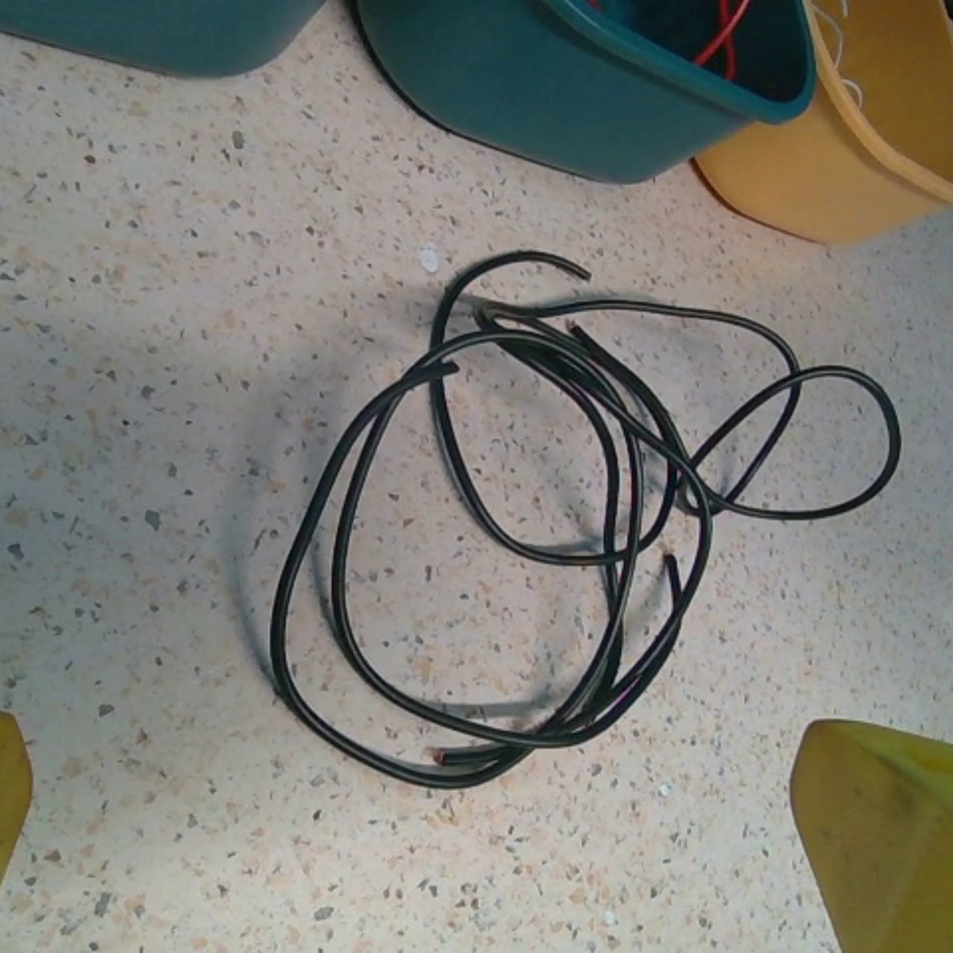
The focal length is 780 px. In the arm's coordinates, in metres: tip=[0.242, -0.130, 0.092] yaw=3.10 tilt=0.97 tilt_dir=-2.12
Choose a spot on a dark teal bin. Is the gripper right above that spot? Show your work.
Dark teal bin: pixel (548, 80)
Spot straight below the gripper: (176, 748)
Error right in the picture ~ 0.073 m
Error up in the picture ~ 0.178 m
Picture right, in the arm's axes = (cos(yaw), sin(yaw)) = (cos(3.10), sin(3.10)) = (-0.999, 0.042)
Picture up, in the arm's axes = (-sin(yaw), cos(yaw)) = (-0.042, -0.999)
Move = error right * picture right + error up * picture up = 0.073 * (-0.999, 0.042) + 0.178 * (-0.042, -0.999) = (-0.080, -0.175) m
Goal = tip + move = (0.242, -0.130) + (-0.080, -0.175) = (0.162, -0.305) m
Distance to move = sqrt((-0.080)**2 + (-0.175)**2) = 0.192 m
Lined up (within 0.02 m)? 0.192 >= 0.02, so no
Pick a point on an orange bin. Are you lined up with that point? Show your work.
Orange bin: pixel (884, 149)
Spot straight below the gripper: (176, 748)
Error right in the picture ~ 0.221 m
Error up in the picture ~ 0.210 m
Picture right, in the arm's axes = (cos(yaw), sin(yaw)) = (cos(3.10), sin(3.10)) = (-0.999, 0.042)
Picture up, in the arm's axes = (-sin(yaw), cos(yaw)) = (-0.042, -0.999)
Move = error right * picture right + error up * picture up = 0.221 * (-0.999, 0.042) + 0.210 * (-0.042, -0.999) = (-0.230, -0.201) m
Goal = tip + move = (0.242, -0.130) + (-0.230, -0.201) = (0.012, -0.331) m
Distance to move = sqrt((-0.230)**2 + (-0.201)**2) = 0.305 m
Lined up (within 0.02 m)? 0.305 >= 0.02, so no
